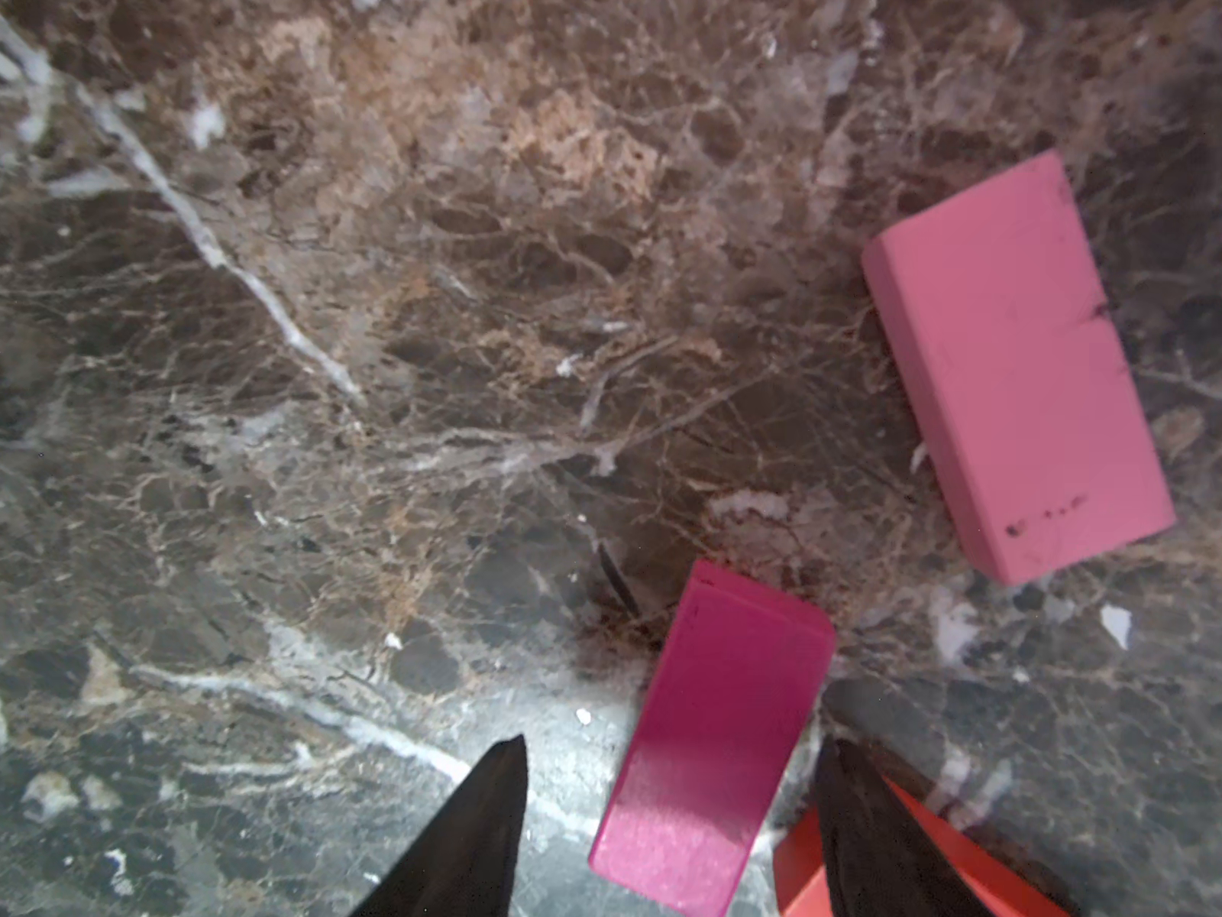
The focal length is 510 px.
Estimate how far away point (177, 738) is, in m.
0.127
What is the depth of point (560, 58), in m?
0.100
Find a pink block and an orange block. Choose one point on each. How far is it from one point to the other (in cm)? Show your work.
Pink block: at (981, 275), depth ≈ 8.3 cm
Orange block: at (991, 883), depth ≈ 9.8 cm
Gap across the image ≈ 10.4 cm
Depth gap = 9.8 - 8.3 = 1.5 cm
Distance = sqrt(gap across the image^2 + depth gap^2) = sqrt(10.4^2 + 1.5^2) = 10.5 cm
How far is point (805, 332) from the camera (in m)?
0.101
